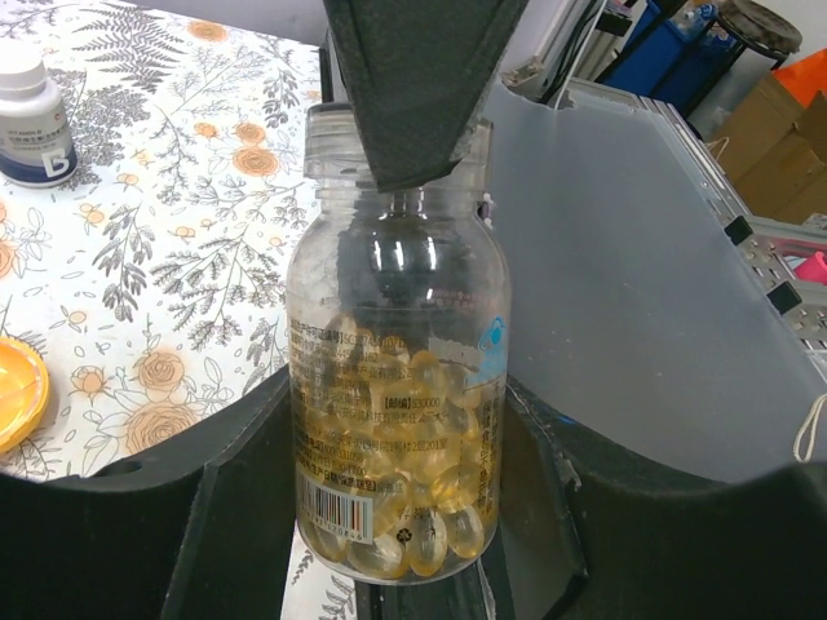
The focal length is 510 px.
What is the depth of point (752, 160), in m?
1.834
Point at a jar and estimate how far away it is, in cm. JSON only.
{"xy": [401, 287], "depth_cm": 10.1}
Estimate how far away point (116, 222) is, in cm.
36.9
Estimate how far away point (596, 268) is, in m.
0.514
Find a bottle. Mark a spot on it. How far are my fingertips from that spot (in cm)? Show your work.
Where the fingertips would meet: pixel (398, 376), depth ≈ 14.9 cm
Bottle: pixel (39, 158), depth ≈ 34.8 cm
Forward = object depth - fingertip depth = 34.8 - 14.9 = 19.9 cm
Right of the fingertips ≈ -25.2 cm
Down from the fingertips ≈ -12.7 cm
Straight-line distance = sqrt(forward^2 + right^2 + down^2) = sqrt(19.9^2 + (-25.2)^2 + (-12.7)^2) = 34.5 cm
